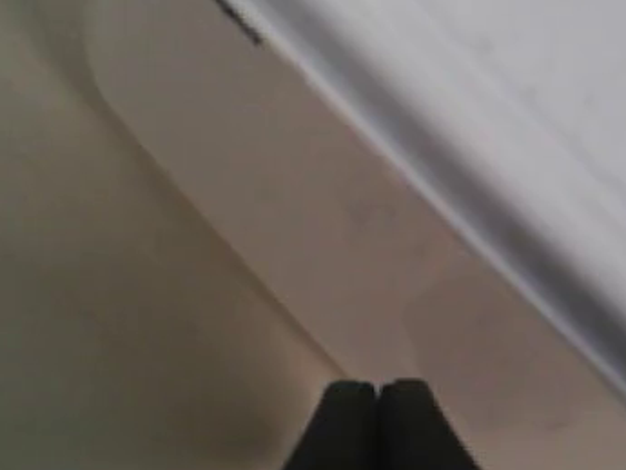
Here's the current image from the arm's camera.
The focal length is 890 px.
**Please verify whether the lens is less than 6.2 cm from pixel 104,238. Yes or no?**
No.

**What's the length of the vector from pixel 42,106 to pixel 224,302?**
Approx. 4.7 cm.

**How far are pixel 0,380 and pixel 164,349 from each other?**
Approx. 2.5 cm.

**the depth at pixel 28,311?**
Approx. 14.5 cm.

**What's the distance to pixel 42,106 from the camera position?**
Approx. 15.9 cm.

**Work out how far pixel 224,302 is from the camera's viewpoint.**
Approx. 15.6 cm.

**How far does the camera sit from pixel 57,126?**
Approx. 15.8 cm.

